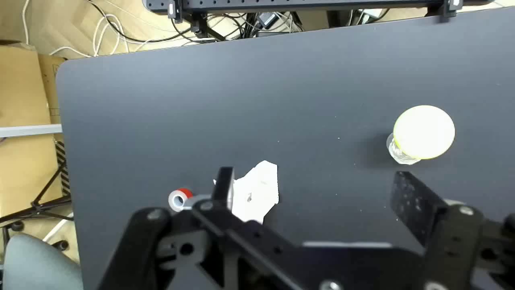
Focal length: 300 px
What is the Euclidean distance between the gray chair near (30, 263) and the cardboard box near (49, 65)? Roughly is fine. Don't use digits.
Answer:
Forty-one inches
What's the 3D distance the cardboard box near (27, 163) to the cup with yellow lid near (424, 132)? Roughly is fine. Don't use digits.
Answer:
Sixty-eight inches
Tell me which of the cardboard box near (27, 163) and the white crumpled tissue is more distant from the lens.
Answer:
The cardboard box
